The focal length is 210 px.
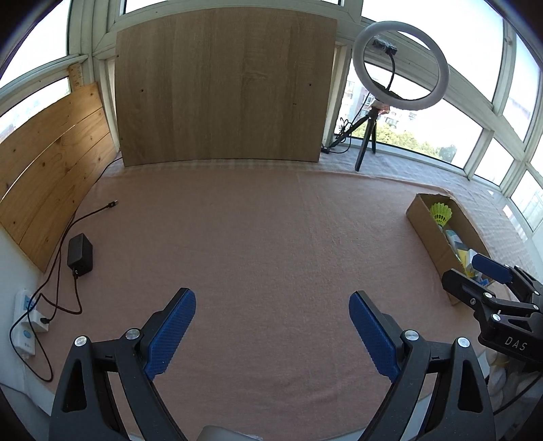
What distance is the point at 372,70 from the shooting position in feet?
1.334

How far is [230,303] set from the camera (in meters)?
0.270

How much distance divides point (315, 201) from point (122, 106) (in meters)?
0.545

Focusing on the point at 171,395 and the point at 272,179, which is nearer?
the point at 171,395

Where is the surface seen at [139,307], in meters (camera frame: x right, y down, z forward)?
(-0.193, 0.110, 0.243)

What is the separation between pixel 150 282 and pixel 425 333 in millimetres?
449

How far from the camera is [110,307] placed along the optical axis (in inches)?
9.15

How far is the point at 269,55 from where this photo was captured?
349mm

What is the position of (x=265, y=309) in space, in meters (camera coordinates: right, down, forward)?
(-0.010, 0.105, 0.270)

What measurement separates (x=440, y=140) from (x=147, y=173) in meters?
1.118

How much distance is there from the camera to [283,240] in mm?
351

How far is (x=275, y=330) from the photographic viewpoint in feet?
0.823

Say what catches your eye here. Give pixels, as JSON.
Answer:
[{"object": "black power adapter", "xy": [80, 254]}, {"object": "white power strip", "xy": [25, 322]}]

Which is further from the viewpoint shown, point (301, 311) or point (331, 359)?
point (301, 311)

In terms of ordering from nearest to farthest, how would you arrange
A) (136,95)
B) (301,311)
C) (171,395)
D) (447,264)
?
(171,395)
(301,311)
(447,264)
(136,95)

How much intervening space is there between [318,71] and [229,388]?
62.0 centimetres

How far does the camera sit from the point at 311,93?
41.7 cm

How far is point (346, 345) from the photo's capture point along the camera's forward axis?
0.789 feet
